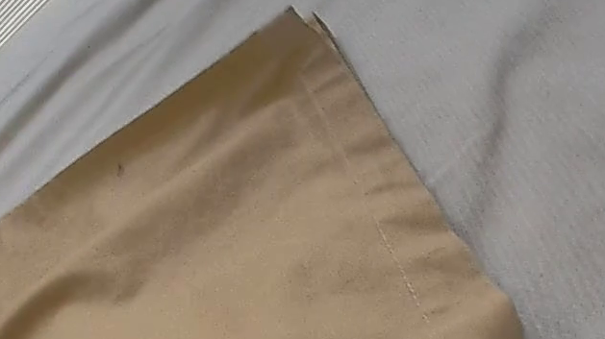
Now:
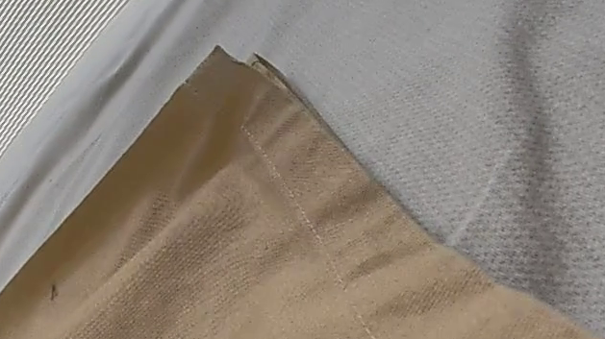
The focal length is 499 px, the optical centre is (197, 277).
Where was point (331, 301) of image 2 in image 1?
[358, 203]
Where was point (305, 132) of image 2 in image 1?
[347, 88]
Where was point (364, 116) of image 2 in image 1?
[392, 86]
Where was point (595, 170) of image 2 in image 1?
[526, 160]
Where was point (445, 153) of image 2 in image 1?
[442, 127]
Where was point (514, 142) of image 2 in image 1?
[484, 131]
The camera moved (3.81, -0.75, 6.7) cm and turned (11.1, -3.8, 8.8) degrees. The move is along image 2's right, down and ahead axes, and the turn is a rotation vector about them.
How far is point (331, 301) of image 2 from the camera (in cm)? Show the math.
In image 1: (358, 203)
Lens distortion: small
Without the rotation = (358, 203) rotated by (-11.1, 3.8, -8.8) degrees = (387, 273)
Shift in x = 387 − 331 = 56 px
Pixels from centre = 387 − 197 = 190 px
Depth = (focal length × move right − pixels from centre × move ahead) ÷ shift = (499 × 3.81 − 190 × 6.7) ÷ 56 = (1901.19 − 1273) ÷ 56 = 628.19 ÷ 56 = 11.2 cm
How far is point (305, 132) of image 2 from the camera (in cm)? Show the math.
In image 1: (347, 88)
Lens distortion: too large to triangulate
Depth by eye ≈ 15.2 cm
